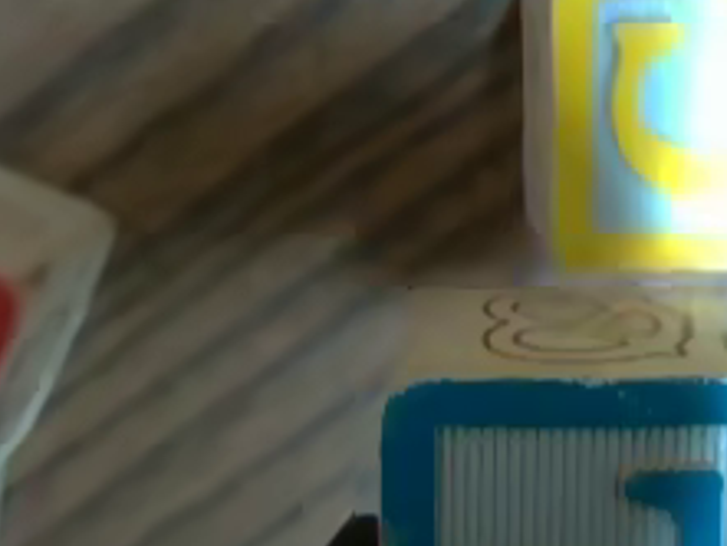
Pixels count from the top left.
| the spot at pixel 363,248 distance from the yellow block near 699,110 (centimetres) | 5.0 |
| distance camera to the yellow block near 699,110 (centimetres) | 9.7 |
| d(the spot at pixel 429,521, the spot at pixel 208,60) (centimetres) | 7.1 |
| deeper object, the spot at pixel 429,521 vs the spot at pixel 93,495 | spot at pixel 93,495 |
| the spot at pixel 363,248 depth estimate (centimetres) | 13.4 |
